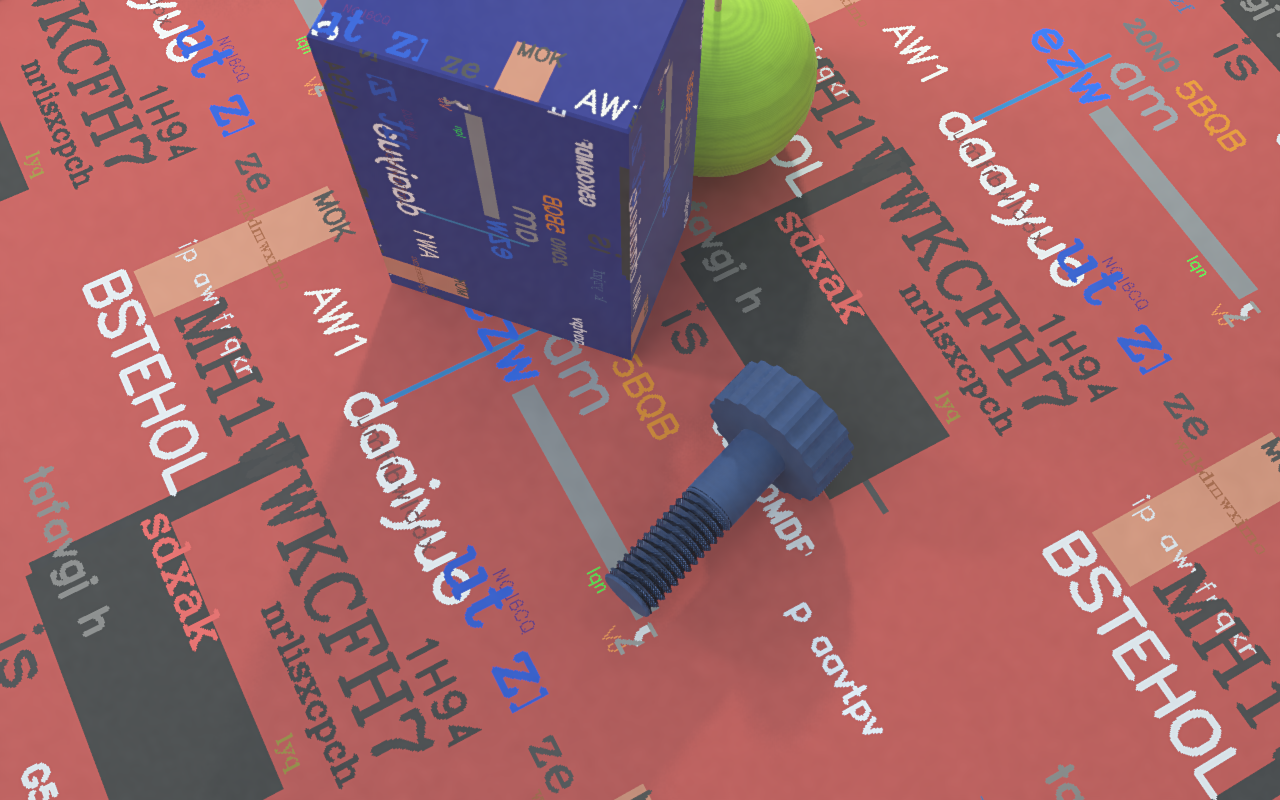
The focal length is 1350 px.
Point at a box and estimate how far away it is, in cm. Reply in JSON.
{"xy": [522, 150], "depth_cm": 39.1}
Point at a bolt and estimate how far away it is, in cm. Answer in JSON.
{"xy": [758, 455], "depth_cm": 44.5}
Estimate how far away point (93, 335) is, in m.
0.50
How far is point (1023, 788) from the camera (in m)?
0.43
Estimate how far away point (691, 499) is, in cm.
44.4
